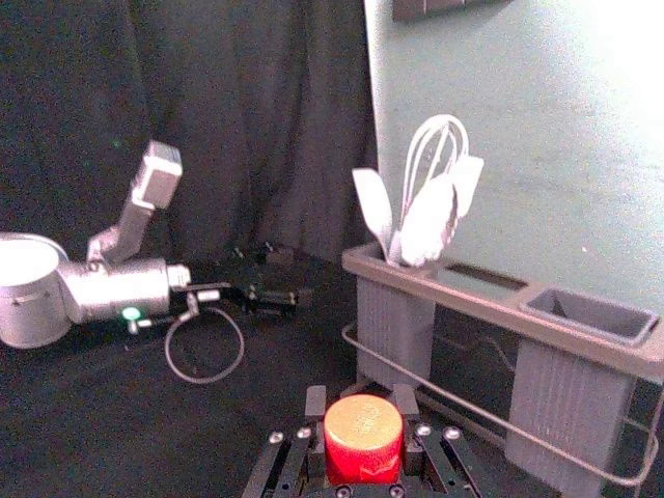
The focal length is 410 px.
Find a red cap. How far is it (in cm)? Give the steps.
Position in the image: (363, 424)
Edges: (325, 439), (402, 438)
Apparent size = sqrt((402 - 325)^2 + (439 - 438)^2) = 77 px
Real size ≈ 2.5 cm
Depth = focal length * real size / apparent size = 410 * 2.5 / 77 = 13.3 cm
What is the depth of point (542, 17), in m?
0.700
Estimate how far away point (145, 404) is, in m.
0.423
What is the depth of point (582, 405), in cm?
24.2
